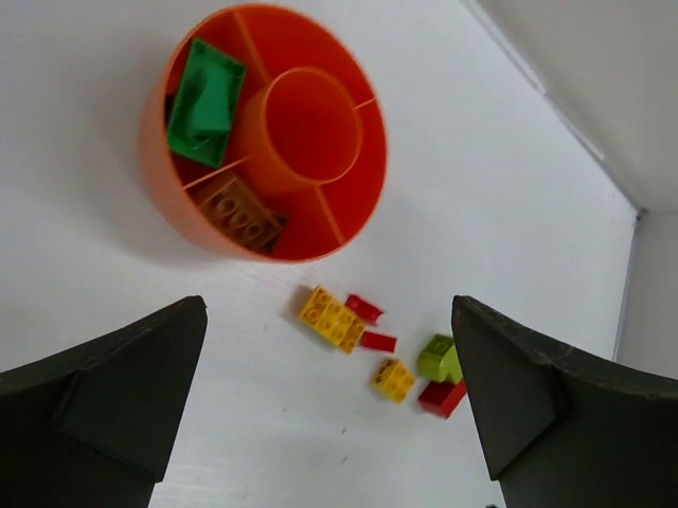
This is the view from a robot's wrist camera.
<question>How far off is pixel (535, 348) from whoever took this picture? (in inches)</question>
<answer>Its depth is about 3.6 in.</answer>
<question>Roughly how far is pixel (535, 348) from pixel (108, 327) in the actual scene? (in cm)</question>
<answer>About 26.5 cm.</answer>
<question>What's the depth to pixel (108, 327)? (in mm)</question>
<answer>Pixel (108, 327) sits about 269 mm away.</answer>
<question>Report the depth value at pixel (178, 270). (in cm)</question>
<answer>Its depth is about 29.5 cm.</answer>
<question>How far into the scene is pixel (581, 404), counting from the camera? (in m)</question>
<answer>Roughly 0.069 m.</answer>
